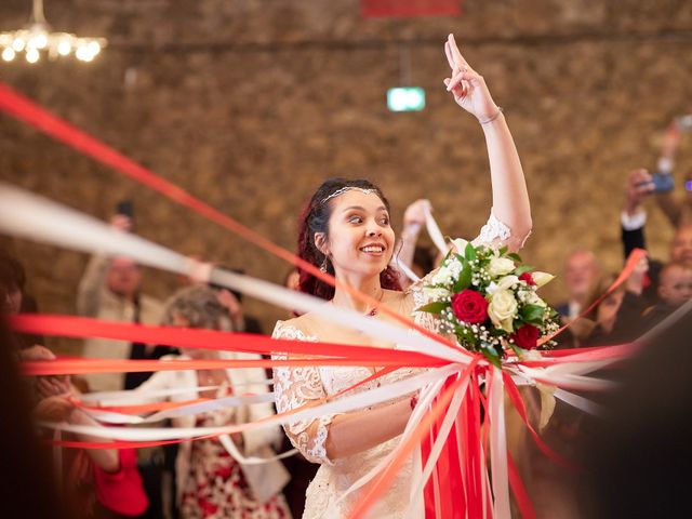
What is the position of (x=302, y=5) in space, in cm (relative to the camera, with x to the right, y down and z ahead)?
(-39, -228, 905)

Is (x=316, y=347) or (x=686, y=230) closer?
(x=316, y=347)

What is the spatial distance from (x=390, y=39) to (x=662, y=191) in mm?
4077

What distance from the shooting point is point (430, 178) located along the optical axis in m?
8.96

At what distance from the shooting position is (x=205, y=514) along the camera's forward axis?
4.60 metres

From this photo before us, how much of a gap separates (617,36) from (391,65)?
6.64 ft

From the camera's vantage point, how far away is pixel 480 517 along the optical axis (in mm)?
2645

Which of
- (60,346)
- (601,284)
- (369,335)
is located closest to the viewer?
(369,335)

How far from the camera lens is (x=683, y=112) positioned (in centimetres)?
893

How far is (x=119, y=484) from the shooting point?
441 centimetres

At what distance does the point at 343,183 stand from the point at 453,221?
19.3 ft

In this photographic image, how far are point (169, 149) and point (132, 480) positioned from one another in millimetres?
4900

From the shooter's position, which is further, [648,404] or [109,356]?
[109,356]

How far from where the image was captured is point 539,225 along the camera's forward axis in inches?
350

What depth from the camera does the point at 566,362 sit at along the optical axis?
266 centimetres

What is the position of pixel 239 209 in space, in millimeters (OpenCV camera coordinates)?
(-947, -447, 8961)

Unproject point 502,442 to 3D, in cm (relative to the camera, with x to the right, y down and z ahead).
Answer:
(41, 48, 264)

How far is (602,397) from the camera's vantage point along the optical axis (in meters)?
1.38

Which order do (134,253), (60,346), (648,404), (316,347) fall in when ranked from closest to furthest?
(648,404)
(134,253)
(316,347)
(60,346)

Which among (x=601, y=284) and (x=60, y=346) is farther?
(x=60, y=346)

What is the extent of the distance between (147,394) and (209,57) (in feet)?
21.3

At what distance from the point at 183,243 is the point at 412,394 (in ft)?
20.8

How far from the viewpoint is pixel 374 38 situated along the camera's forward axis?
900 centimetres
